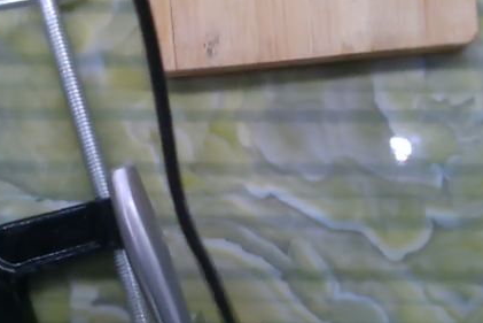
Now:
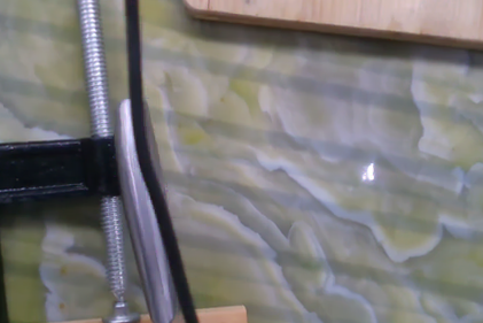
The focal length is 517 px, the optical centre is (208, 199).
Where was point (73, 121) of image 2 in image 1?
[77, 188]
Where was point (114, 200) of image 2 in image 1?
[124, 252]
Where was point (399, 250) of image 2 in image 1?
[395, 248]
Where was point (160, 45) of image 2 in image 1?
[141, 106]
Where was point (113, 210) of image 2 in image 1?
[125, 261]
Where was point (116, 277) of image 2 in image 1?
[139, 320]
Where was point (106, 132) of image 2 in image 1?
[107, 193]
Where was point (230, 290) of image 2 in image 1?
[244, 313]
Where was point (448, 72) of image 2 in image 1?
[406, 79]
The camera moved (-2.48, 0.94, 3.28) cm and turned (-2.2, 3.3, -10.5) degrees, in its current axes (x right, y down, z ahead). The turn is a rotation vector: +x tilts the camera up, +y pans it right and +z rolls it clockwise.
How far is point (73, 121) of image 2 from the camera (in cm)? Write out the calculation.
Same point in image 1: (77, 188)
Lens distortion: small
Without the rotation = (77, 188) rotated by (2.2, -3.3, 10.5) degrees = (51, 141)
Shift in x = 51 - 73 = -22 px
Pixels from centre = 51 - 208 = -157 px
Depth = (focal length · move right - pixels from centre · move ahead) / shift = (517 · (-2.48) - (-157) · 3.28) / (-22) = (-1282.16 - (-514.96)) / (-22) = -767.2 / (-22) = 34.9 cm
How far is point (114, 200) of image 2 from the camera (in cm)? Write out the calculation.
Same point in image 1: (124, 252)
Lens distortion: small
Without the rotation = (124, 252) rotated by (2.2, -3.3, 10.5) degrees = (87, 214)
Shift in x = 87 - 114 = -27 px
Pixels from centre = 87 - 208 = -121 px
Depth = (focal length · move right - pixels from centre · move ahead) / shift = (517 · (-2.48) - (-121) · 3.28) / (-27) = (-1282.16 - (-396.88)) / (-27) = -885.28 / (-27) = 32.8 cm
